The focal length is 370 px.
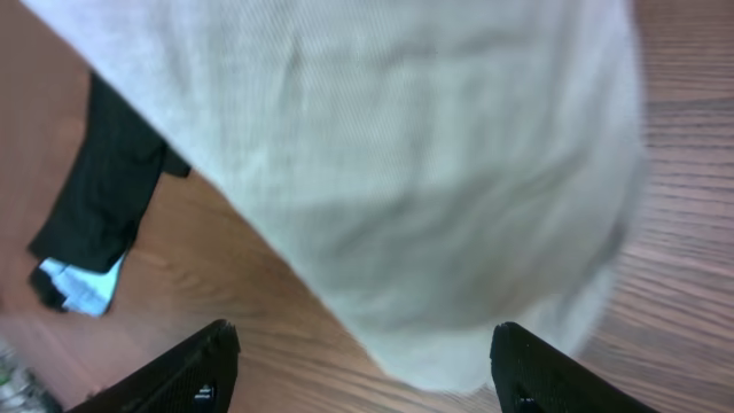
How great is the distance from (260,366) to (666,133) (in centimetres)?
42.9

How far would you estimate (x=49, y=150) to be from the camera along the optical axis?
73.2cm

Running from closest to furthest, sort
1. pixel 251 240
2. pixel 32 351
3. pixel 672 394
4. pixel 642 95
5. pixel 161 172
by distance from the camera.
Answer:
pixel 672 394 → pixel 642 95 → pixel 251 240 → pixel 161 172 → pixel 32 351

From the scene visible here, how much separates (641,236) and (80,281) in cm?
72.2

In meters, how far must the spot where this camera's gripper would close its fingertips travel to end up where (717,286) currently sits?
0.281

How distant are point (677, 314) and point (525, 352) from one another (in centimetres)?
25.6

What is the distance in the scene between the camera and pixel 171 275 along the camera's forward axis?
1.640ft

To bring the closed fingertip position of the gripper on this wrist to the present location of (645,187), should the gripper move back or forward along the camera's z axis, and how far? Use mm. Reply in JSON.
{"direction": "forward", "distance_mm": 179}

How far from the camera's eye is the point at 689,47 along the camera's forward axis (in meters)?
0.277

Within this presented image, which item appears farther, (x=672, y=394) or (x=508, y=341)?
(x=672, y=394)

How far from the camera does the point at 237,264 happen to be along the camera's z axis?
448 millimetres

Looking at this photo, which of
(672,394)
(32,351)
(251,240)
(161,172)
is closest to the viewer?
(672,394)

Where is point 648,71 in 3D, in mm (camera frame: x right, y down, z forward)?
(222, -104, 286)

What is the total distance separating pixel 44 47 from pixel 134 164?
0.514 m

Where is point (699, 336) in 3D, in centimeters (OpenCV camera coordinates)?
(22.3, 8.8, 24.5)

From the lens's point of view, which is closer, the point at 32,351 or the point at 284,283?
the point at 284,283

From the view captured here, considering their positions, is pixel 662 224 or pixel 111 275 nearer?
pixel 662 224

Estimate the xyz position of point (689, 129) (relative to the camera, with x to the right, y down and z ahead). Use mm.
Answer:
(237, -55, 268)

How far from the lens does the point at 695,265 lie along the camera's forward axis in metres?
0.253

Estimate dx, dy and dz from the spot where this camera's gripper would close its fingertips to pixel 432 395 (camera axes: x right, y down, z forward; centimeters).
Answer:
(6.0, 12.8, 22.2)

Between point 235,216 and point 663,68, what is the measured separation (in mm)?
446

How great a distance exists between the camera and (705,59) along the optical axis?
10.67 inches

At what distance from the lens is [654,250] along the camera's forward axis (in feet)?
0.868

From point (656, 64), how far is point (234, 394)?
0.507 m

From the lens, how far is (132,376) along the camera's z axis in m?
0.064

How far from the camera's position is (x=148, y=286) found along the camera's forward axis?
51.7 cm

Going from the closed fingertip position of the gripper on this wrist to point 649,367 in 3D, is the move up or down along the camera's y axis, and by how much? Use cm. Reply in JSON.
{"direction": "down", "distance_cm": 7.7}
